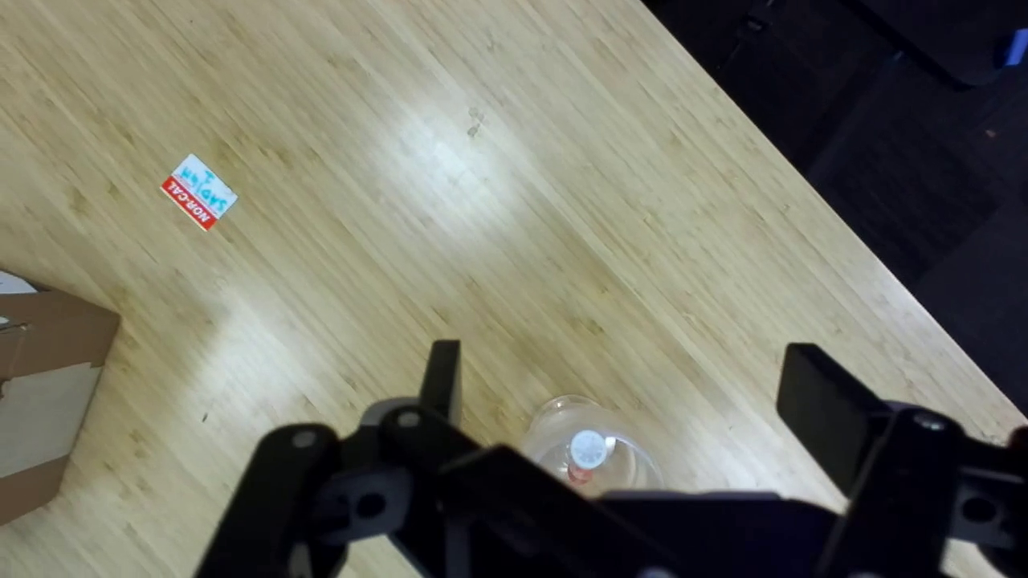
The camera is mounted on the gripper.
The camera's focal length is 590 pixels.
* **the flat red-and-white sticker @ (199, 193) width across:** 5.2 cm
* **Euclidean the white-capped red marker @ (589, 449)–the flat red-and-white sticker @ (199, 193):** 36.0 cm
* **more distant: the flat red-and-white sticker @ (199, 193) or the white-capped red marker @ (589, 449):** The flat red-and-white sticker
